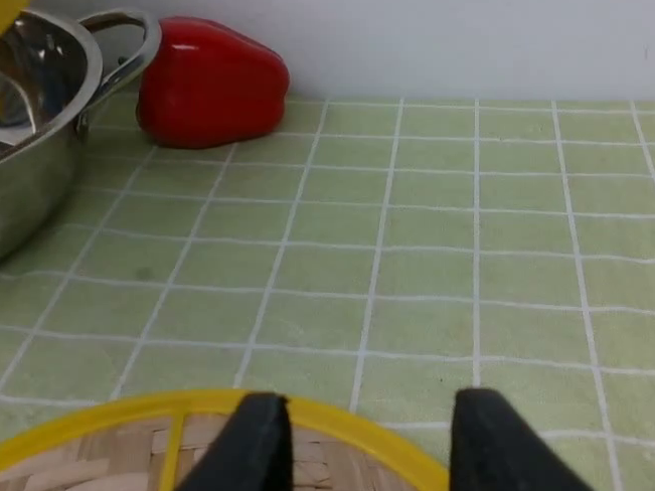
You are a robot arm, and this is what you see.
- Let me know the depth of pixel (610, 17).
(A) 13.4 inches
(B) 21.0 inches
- B
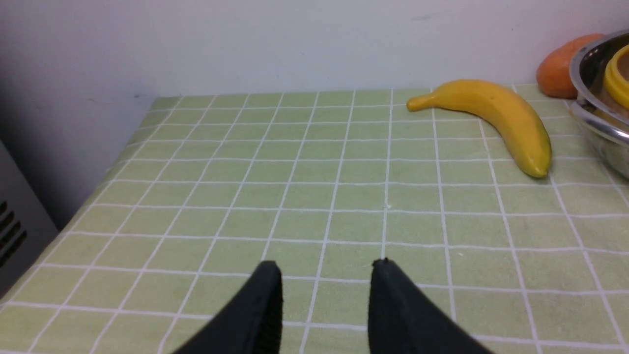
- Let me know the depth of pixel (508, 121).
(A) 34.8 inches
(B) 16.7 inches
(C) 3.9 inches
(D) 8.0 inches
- B
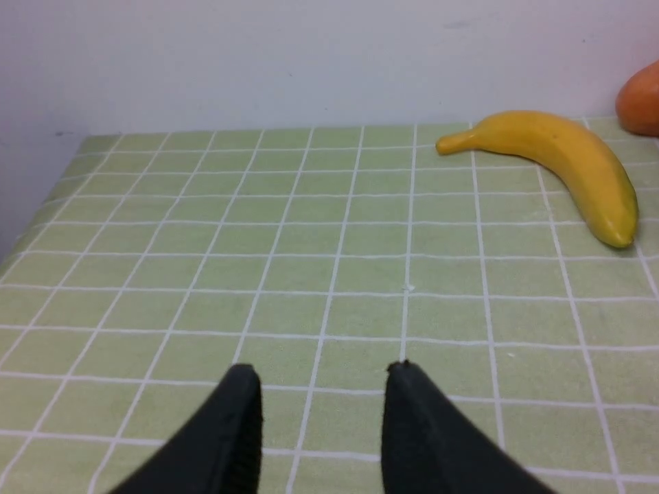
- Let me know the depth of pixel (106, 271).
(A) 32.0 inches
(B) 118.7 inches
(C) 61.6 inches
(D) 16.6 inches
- D
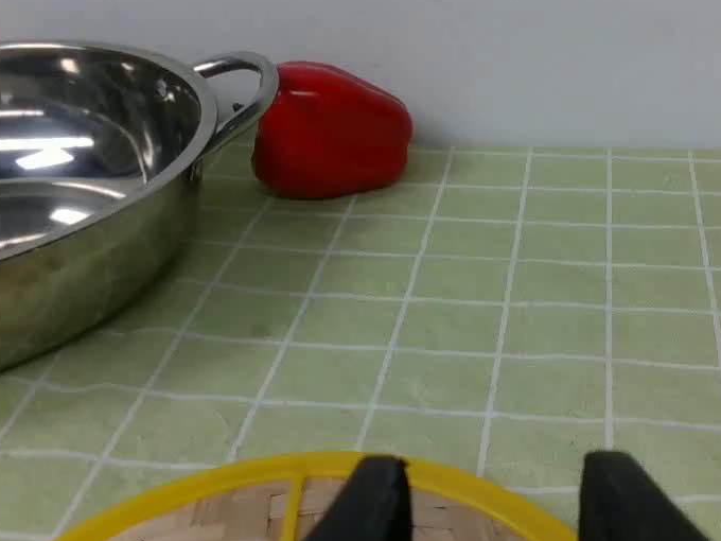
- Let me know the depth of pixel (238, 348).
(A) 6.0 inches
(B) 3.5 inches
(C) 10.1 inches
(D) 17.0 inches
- D
